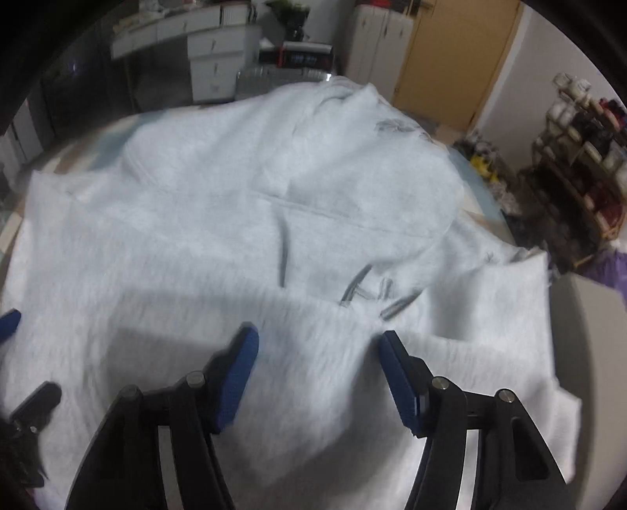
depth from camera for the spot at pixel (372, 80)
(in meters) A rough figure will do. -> The distance from the camera to the spot at pixel (372, 80) is 0.91 m.
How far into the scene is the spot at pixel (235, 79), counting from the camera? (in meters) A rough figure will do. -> Along the camera's viewing axis, the spot at pixel (235, 79) is 0.93 m out.
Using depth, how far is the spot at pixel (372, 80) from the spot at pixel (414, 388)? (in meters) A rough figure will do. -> Measured point to point, the spot at pixel (372, 80) and the spot at pixel (414, 388) are 1.33 m apart.
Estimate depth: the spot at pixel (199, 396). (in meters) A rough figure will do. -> The spot at pixel (199, 396) sits 0.07 m from the camera.
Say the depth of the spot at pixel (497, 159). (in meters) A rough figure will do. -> The range from the camera to the spot at pixel (497, 159) is 1.13 m.
